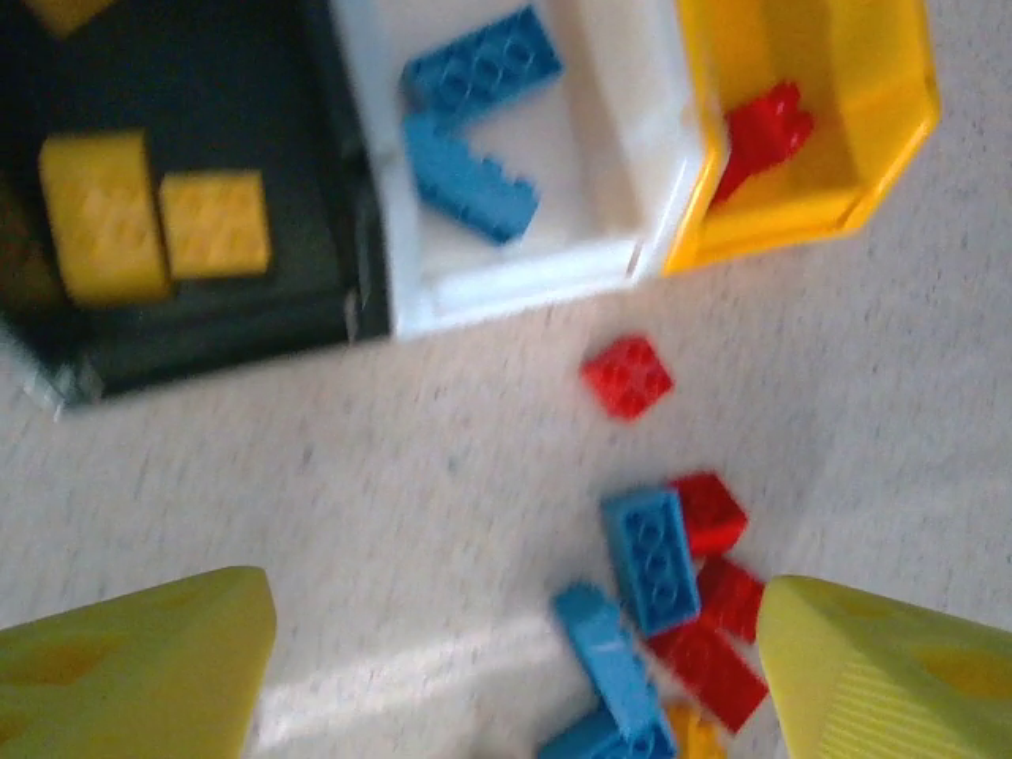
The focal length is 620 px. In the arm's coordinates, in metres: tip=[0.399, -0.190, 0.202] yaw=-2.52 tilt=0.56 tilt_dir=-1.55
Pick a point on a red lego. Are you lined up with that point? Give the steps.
Red lego: pixel (767, 135)
Going straight down, the gripper lands at: (374, 447)
Offset right in the image ≈ 0.174 m
Offset up in the image ≈ 0.143 m
Image right, in the arm's axes = (cos(yaw), sin(yaw)) = (cos(-2.52), sin(-2.52)) = (-0.813, -0.582)
Image up, in the arm's axes = (-sin(yaw), cos(yaw)) = (0.582, -0.813)
Move = offset right * image right + offset up * image up = 0.174 * (-0.813, -0.582) + 0.143 * (0.582, -0.813) = (-0.058, -0.218) m
New position = tip + move = (0.399, -0.190) + (-0.058, -0.218) = (0.341, -0.408) m
Distance to move = sqrt((-0.058)^2 + (-0.218)^2) = 0.226 m
Lined up (within 0.02 m)? 0.226 >= 0.02, so no
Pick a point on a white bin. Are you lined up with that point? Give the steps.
White bin: pixel (522, 277)
Going straight down, the gripper lands at: (374, 447)
Offset right in the image ≈ 0.054 m
Offset up in the image ≈ 0.072 m
Image right, in the arm's axes = (cos(yaw), sin(yaw)) = (cos(-2.52), sin(-2.52)) = (-0.813, -0.582)
Image up, in the arm's axes = (-sin(yaw), cos(yaw)) = (0.582, -0.813)
Move = offset right * image right + offset up * image up = 0.054 * (-0.813, -0.582) + 0.072 * (0.582, -0.813) = (-0.002, -0.090) m
New position = tip + move = (0.399, -0.190) + (-0.002, -0.090) = (0.397, -0.280) m
Distance to move = sqrt((-0.002)^2 + (-0.090)^2) = 0.090 m
Lined up (within 0.02 m)? 0.090 >= 0.02, so no
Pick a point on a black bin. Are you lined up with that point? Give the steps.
Black bin: pixel (190, 324)
Going straight down, the gripper lands at: (374, 447)
Offset right in the image ≈ -0.067 m
Offset up in the image ≈ 0.051 m
Image right, in the arm's axes = (cos(yaw), sin(yaw)) = (cos(-2.52), sin(-2.52)) = (-0.813, -0.582)
Image up, in the arm's axes = (-sin(yaw), cos(yaw)) = (0.582, -0.813)
Move = offset right * image right + offset up * image up = -0.067 * (-0.813, -0.582) + 0.051 * (0.582, -0.813) = (0.084, -0.002) m
New position = tip + move = (0.399, -0.190) + (0.084, -0.002) = (0.483, -0.192) m
Distance to move = sqrt(0.084^2 + (-0.002)^2) = 0.084 m
Lined up (within 0.02 m)? 0.084 >= 0.02, so no
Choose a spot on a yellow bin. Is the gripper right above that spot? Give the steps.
Yellow bin: pixel (838, 174)
Going straight down, the gripper lands at: (374, 447)
Offset right in the image ≈ 0.222 m
Offset up in the image ≈ 0.131 m
Image right, in the arm's axes = (cos(yaw), sin(yaw)) = (cos(-2.52), sin(-2.52)) = (-0.813, -0.582)
Image up, in the arm's axes = (-sin(yaw), cos(yaw)) = (0.582, -0.813)
Move = offset right * image right + offset up * image up = 0.222 * (-0.813, -0.582) + 0.131 * (0.582, -0.813) = (-0.104, -0.236) m
New position = tip + move = (0.399, -0.190) + (-0.104, -0.236) = (0.295, -0.426) m
Distance to move = sqrt((-0.104)^2 + (-0.236)^2) = 0.258 m
Lined up (within 0.02 m)? 0.258 >= 0.02, so no
